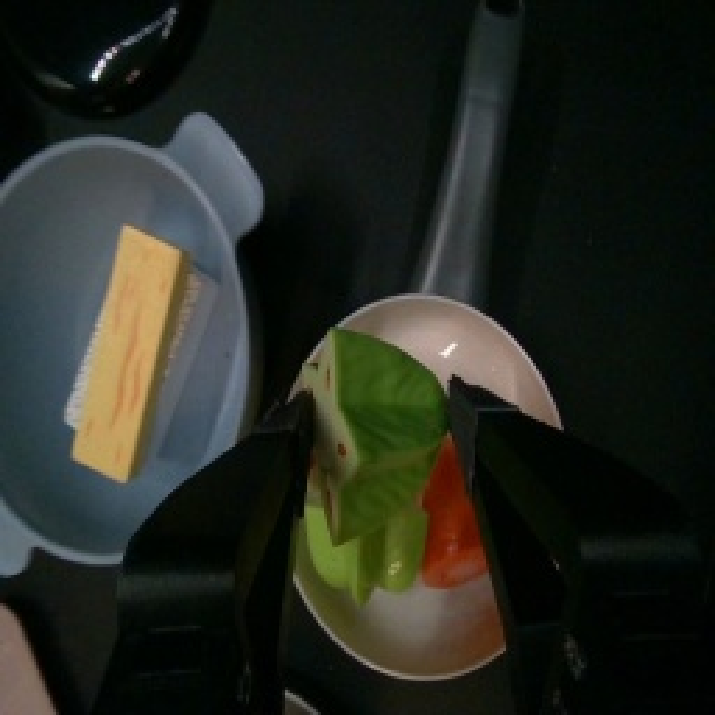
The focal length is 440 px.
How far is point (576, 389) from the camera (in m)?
0.18
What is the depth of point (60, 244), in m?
0.18
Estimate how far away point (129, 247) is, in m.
0.16
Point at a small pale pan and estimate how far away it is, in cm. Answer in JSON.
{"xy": [506, 364], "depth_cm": 17.4}
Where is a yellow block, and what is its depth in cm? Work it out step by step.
Position in the image: (124, 350)
Edges: (94, 345), (161, 364)
Size in the image = sqrt((161 - 94)^2 + (364 - 345)^2) = 70 px
Real size: about 2.7 cm
Distance = focal length * real size / size in the image = 440 * 2.7 / 70 = 17.0 cm
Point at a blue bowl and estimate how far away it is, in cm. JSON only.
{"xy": [85, 238], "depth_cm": 18.3}
